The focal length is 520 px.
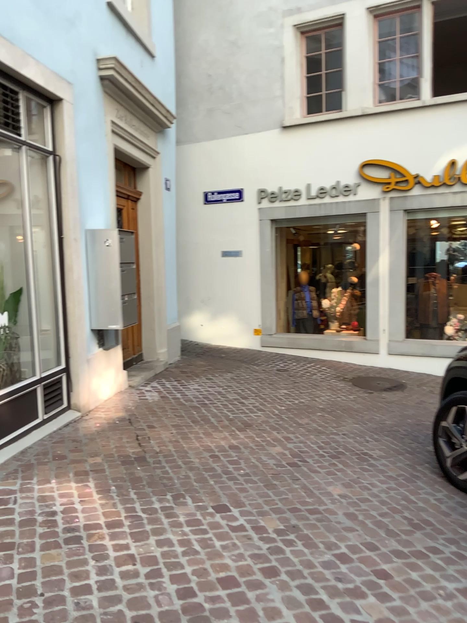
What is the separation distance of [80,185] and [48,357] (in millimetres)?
1557

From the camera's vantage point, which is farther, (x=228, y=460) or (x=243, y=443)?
(x=243, y=443)

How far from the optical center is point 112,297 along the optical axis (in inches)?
190

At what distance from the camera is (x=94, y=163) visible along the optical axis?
4953 mm

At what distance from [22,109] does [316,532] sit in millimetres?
3559

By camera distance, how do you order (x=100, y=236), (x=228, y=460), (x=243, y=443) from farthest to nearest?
(x=100, y=236)
(x=243, y=443)
(x=228, y=460)

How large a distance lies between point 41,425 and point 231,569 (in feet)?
7.36

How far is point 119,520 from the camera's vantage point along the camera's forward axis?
2715 millimetres

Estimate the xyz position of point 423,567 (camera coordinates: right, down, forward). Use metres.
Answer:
(0.94, 1.28, 2.57)

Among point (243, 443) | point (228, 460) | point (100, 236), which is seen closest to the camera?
point (228, 460)

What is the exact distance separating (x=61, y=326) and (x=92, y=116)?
80.2 inches

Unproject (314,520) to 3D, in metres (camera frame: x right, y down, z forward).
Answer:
(0.45, 1.20, 2.93)

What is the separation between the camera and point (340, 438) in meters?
4.40

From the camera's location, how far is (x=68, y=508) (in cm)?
282

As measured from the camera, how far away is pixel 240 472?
350cm

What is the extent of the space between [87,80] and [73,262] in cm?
175

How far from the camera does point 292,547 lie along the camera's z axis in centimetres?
262

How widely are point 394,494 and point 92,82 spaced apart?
14.4ft

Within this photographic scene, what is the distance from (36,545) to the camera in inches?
96.6

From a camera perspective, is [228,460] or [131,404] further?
[131,404]

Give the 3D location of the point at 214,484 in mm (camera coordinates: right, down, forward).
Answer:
(-130, 1107, 3270)

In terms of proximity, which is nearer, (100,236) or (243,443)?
(243,443)

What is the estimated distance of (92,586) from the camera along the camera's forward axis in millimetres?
2172
